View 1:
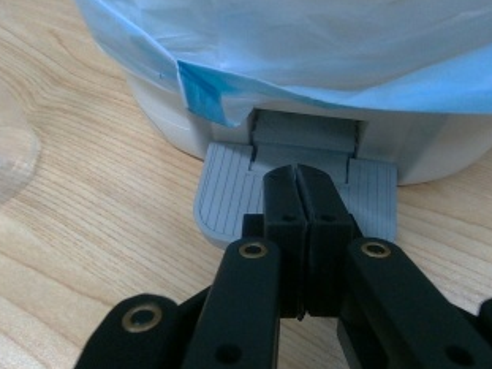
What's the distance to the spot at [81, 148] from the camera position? 151 millimetres
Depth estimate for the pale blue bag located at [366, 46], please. 62 millimetres
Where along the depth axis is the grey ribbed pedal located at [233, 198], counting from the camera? 99 millimetres
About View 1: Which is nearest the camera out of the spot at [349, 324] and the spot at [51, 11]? The spot at [349, 324]
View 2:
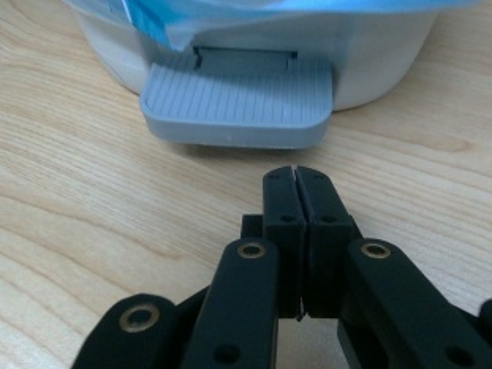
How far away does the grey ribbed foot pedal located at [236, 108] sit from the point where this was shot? 117 millimetres
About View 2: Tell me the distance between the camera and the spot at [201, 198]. 133 millimetres
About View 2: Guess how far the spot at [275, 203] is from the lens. 84 millimetres
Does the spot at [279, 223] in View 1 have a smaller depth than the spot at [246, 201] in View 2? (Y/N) Y
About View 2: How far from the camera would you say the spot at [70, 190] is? 136 millimetres
